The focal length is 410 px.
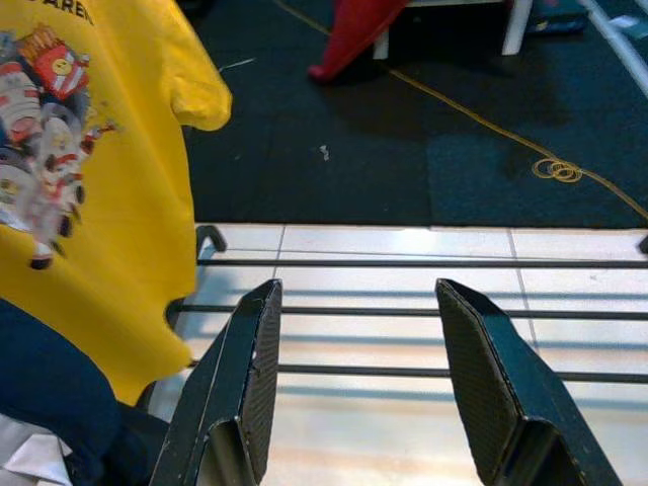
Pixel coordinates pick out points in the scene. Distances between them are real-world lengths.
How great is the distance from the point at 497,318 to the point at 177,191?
513mm

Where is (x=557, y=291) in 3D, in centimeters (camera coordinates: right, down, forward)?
(46.2, 10.7, 81.7)

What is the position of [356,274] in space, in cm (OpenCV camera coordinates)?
(6.9, 8.0, 87.4)

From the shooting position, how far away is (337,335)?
78.9 cm

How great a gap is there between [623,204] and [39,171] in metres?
1.11

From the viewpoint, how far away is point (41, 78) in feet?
1.15

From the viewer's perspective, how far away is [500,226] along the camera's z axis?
931mm

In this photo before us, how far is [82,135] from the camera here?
0.40 meters

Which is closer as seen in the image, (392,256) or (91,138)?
(91,138)

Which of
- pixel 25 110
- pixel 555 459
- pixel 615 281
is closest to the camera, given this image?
pixel 555 459

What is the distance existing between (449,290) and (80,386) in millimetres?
285

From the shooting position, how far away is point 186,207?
555 millimetres

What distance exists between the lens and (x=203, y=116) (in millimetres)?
520

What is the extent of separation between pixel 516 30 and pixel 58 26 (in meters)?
1.36

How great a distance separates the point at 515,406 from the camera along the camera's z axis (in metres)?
0.07

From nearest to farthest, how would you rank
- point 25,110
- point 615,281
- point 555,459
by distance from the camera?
point 555,459
point 25,110
point 615,281

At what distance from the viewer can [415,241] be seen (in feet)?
3.02

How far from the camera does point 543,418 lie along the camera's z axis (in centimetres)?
6.7

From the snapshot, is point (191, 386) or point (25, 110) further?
point (25, 110)

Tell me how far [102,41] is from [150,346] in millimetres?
324

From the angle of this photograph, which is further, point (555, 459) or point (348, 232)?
point (348, 232)

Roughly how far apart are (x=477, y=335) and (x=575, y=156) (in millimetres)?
1175

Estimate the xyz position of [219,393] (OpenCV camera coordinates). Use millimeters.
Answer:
(-19, 28, 73)
